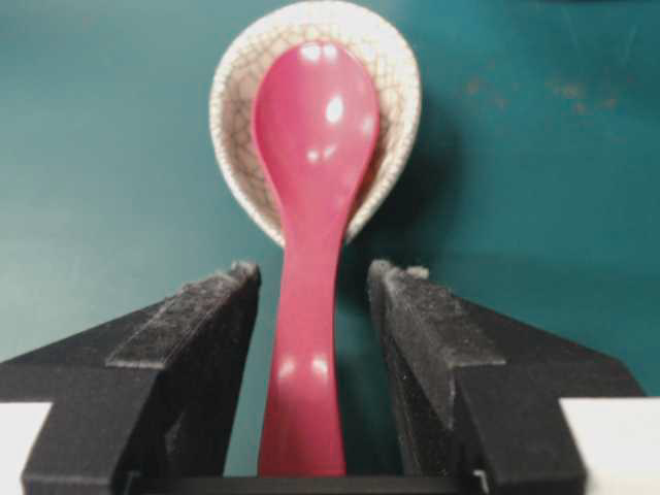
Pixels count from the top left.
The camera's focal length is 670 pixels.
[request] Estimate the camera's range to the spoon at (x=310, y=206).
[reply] 19.1 centimetres
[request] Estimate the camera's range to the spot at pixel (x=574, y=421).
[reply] 8.3 centimetres
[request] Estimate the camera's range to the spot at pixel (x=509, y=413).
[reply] 8.5 centimetres
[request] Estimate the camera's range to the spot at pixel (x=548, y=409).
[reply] 8.5 centimetres
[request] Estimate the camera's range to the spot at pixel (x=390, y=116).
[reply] 20.5 centimetres
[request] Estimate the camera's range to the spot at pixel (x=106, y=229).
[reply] 21.7 centimetres
